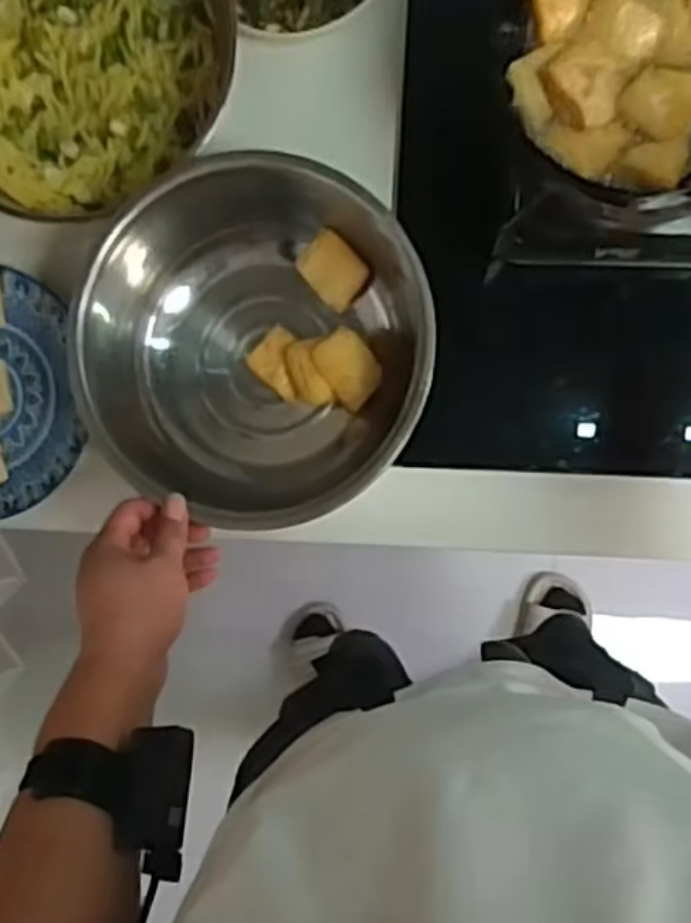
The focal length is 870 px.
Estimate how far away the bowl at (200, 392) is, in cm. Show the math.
Edge pixels: (253, 150), (253, 533)
True size: about 29.3 cm
Size in the image = 533 - 150 = 383 px
Depth = focal length * true size / size in the image = 870 * 29.3 / 383 = 66.6 cm
